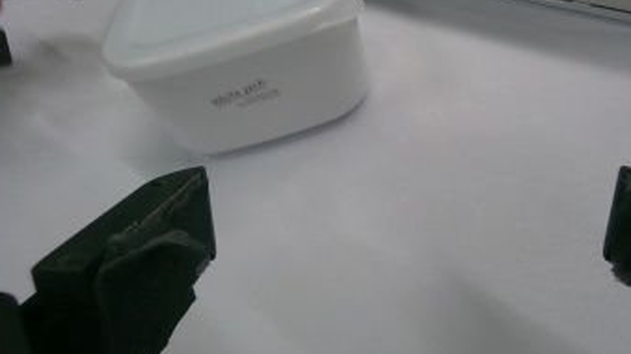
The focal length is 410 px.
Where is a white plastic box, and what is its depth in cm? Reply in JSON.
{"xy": [233, 47], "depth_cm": 16.0}
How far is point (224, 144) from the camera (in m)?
0.20
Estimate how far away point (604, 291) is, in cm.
13.7
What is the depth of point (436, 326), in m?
0.14
